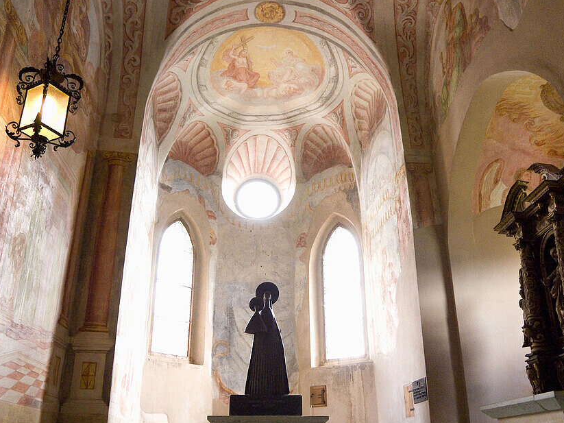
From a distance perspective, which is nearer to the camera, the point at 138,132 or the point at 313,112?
the point at 138,132

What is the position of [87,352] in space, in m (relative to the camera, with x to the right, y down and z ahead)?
(-2.60, 1.88, 7.58)

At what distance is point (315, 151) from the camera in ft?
46.9

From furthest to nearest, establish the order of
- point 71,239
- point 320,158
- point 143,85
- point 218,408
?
point 320,158 → point 218,408 → point 143,85 → point 71,239

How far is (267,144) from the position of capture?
14744 millimetres

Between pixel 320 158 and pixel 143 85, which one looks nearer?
pixel 143 85

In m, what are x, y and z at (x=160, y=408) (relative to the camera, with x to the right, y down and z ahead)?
(-2.40, 3.87, 11.18)

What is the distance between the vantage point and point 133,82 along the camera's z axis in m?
9.46

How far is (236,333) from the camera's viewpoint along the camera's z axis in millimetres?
12926

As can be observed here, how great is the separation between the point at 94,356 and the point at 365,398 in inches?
234

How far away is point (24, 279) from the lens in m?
6.03

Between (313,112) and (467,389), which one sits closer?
(467,389)

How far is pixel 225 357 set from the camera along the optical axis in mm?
12631

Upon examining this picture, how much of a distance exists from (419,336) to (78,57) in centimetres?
651

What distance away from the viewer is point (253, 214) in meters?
14.8

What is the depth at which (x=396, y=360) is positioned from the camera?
1013 centimetres

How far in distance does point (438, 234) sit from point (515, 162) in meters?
1.63

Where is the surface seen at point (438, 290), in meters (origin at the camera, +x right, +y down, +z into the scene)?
(2.35, 1.18, 8.53)

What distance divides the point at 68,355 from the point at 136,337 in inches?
99.8

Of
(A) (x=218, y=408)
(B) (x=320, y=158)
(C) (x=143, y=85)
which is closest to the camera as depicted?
(C) (x=143, y=85)

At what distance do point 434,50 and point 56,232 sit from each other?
6617 mm

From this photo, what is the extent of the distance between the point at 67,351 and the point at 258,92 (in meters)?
8.05

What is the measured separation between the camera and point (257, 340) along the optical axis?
7.34 m
